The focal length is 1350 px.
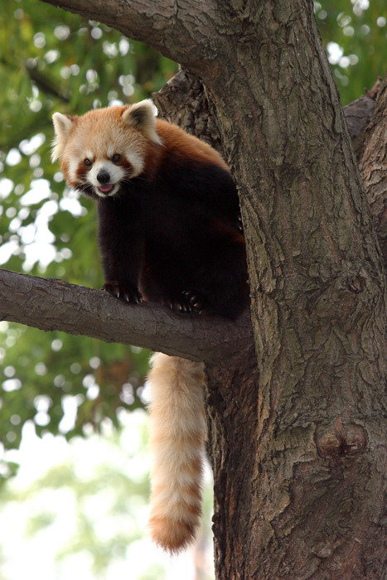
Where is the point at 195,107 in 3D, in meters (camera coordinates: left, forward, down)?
(-0.01, 6.84, -0.93)

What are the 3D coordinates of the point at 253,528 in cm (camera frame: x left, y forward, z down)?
(-21, 467, 82)

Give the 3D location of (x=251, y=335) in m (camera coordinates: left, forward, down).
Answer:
(-0.23, 5.36, 0.18)

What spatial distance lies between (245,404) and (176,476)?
1.61 feet

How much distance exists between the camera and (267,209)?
4289 mm

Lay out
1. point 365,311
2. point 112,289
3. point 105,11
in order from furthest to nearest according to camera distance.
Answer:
point 112,289 → point 365,311 → point 105,11

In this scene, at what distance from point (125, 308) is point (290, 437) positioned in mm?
736

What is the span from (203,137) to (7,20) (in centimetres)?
257

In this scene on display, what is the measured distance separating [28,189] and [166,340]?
4036 millimetres

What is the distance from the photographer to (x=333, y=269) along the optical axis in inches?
171

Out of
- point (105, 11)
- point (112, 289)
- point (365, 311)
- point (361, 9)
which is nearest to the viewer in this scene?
point (105, 11)

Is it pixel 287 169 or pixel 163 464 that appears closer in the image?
pixel 287 169

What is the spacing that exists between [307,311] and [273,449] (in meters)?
0.51

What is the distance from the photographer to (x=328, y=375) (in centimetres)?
445

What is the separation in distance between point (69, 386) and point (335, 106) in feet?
20.4

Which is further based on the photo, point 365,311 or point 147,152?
point 147,152

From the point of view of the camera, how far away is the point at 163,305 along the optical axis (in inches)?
221

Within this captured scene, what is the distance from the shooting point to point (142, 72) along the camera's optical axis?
10.6m

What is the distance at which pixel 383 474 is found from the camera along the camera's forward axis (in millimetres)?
4406

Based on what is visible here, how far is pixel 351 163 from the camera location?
4.33m

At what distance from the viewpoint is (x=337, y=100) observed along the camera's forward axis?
4.21m

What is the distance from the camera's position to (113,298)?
472 cm
